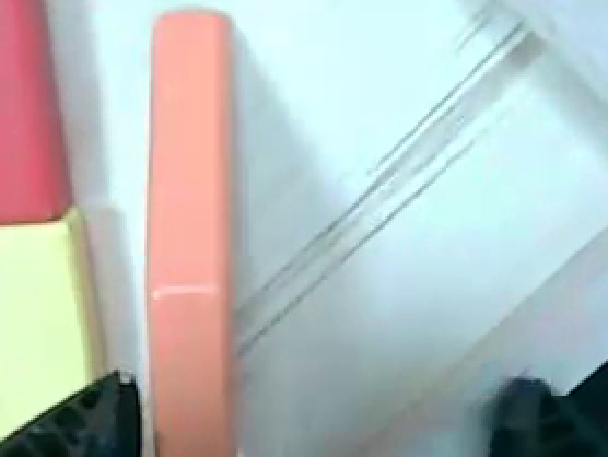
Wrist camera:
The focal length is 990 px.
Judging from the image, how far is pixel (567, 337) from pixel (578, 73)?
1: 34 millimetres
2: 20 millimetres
1
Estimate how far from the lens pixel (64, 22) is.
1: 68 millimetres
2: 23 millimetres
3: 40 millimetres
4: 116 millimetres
4
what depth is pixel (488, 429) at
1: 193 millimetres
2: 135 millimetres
2
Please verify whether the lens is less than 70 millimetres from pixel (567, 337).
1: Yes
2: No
2
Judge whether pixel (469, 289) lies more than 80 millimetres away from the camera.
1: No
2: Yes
2
